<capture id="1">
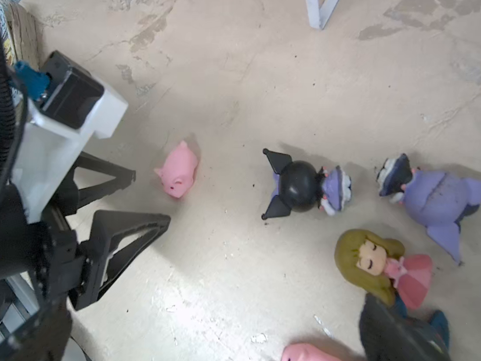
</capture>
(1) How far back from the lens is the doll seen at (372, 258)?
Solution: Roughly 8.1 inches
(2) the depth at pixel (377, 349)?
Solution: Roughly 3.7 inches
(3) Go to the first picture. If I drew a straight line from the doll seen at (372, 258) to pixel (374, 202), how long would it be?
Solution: Roughly 2.0 inches
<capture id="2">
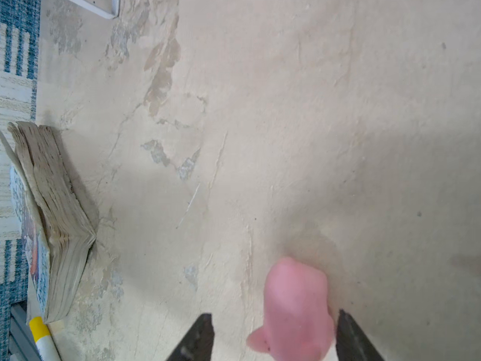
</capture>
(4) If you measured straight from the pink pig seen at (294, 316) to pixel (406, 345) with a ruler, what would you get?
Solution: Roughly 1.8 inches
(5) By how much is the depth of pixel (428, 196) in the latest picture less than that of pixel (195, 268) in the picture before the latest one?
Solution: 7.3 inches
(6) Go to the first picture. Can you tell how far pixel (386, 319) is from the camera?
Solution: Roughly 3.6 inches
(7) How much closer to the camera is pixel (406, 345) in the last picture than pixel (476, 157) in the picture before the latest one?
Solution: 5.3 inches
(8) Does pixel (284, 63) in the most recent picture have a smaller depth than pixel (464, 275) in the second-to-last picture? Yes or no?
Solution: Yes
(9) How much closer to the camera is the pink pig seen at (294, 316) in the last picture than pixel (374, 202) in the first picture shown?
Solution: 5.4 inches
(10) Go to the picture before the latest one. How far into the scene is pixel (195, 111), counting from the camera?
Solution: Roughly 12.1 inches
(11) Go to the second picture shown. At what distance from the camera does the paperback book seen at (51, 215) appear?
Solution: Roughly 10.9 inches
